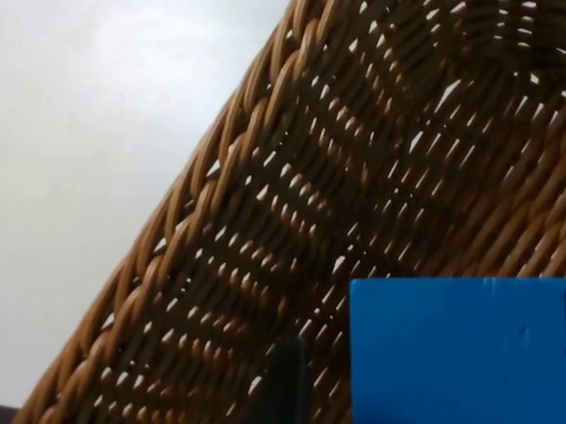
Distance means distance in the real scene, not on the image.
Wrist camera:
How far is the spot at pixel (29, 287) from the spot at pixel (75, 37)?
My estimate is 0.181 metres.
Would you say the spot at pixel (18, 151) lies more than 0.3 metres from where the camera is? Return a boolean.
True
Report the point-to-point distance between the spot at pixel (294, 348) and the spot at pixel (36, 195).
Approximately 0.320 metres.
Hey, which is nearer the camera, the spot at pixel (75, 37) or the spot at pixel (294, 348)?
Going with the spot at pixel (294, 348).
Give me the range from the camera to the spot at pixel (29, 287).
The spot at pixel (29, 287) sits about 0.359 metres away.
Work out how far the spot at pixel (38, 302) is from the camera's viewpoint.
Estimated at 0.353 metres.
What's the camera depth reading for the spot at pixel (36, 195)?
About 0.378 metres.
